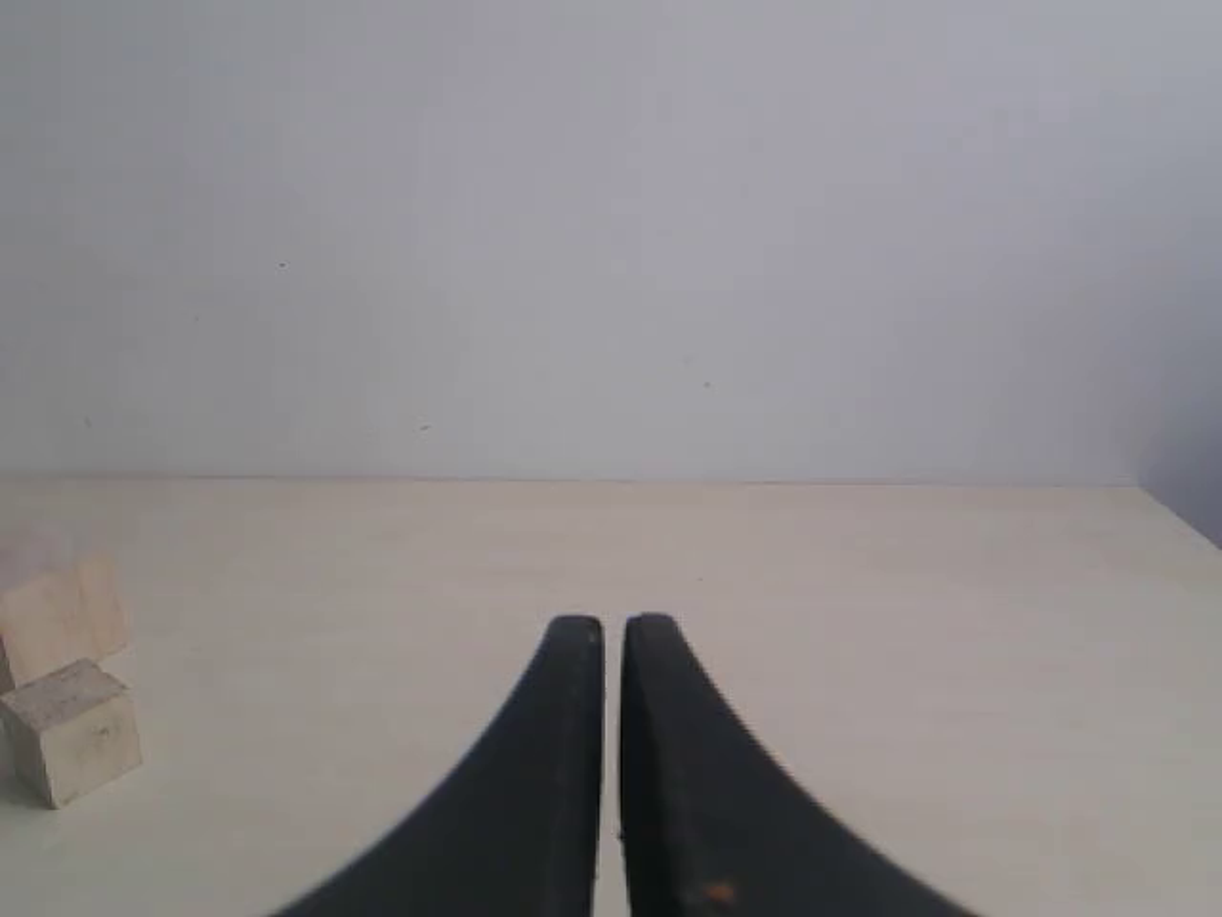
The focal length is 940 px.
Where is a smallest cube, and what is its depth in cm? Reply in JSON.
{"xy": [73, 730], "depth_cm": 39.9}
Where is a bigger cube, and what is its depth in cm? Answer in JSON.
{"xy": [62, 610], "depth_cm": 48.1}
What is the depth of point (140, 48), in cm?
58.1
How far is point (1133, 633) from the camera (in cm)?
53.8
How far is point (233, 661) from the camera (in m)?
0.493
